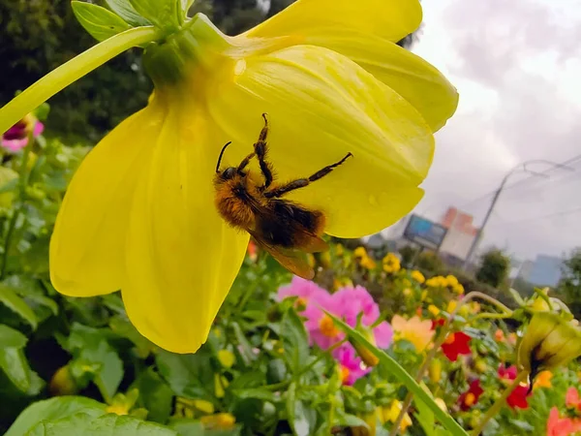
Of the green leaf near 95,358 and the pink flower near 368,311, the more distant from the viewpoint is the pink flower.
